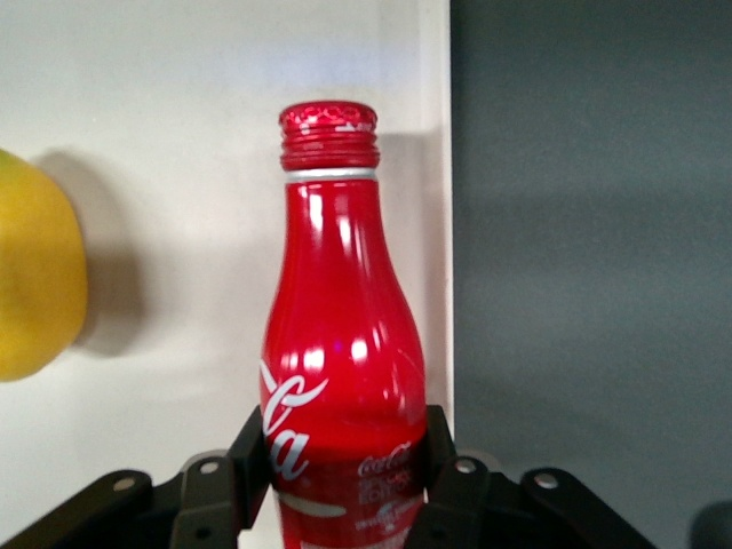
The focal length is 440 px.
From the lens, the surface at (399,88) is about 7 inches away.
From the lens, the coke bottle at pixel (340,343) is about 4 inches away.
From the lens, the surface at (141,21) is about 6 inches away.
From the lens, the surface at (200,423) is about 8 inches away.
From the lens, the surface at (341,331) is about 4 inches away.
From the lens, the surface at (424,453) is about 5 inches away.
